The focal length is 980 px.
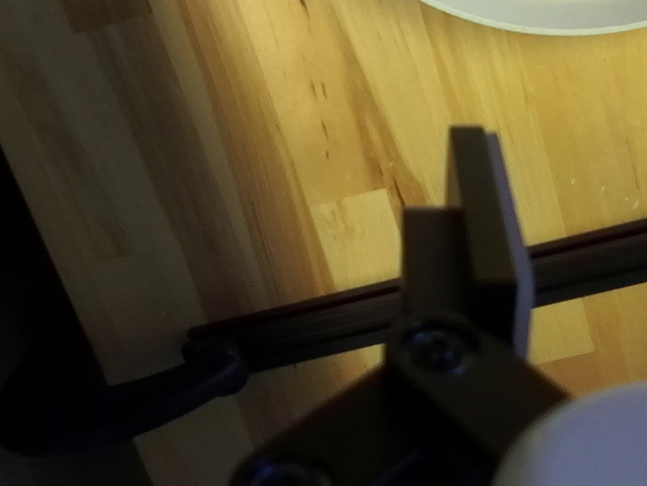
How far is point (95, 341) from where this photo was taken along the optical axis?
18.05 inches

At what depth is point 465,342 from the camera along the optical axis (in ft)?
0.34

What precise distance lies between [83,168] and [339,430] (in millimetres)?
343

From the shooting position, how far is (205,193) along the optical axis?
16.76 inches

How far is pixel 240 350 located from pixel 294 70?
5.13 inches

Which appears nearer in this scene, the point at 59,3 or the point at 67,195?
the point at 59,3

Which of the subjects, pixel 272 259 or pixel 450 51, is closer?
pixel 450 51

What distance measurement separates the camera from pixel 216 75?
1.322 feet

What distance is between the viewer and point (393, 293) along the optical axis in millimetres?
435

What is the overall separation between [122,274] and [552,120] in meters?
0.20

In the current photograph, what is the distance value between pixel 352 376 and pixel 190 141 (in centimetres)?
13.3

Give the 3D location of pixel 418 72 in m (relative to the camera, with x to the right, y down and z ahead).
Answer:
(0.039, -0.070, 0.396)

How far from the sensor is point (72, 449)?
1.487 ft

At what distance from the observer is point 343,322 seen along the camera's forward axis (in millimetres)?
439

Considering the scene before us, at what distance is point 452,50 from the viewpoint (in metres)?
0.39

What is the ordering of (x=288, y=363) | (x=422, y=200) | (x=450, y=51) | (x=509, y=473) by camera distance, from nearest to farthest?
(x=509, y=473) → (x=450, y=51) → (x=422, y=200) → (x=288, y=363)

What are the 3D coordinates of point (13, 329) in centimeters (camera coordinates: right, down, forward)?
(-17.2, 4.7, 55.7)

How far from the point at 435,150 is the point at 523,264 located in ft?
0.99

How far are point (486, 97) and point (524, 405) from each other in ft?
1.04

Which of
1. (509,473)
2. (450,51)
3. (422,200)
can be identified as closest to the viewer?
(509,473)

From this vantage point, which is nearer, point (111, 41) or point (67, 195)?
point (111, 41)

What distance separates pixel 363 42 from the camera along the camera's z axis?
1.285ft

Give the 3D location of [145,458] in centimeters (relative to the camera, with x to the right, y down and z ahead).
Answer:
(-8.5, 10.3, 48.6)
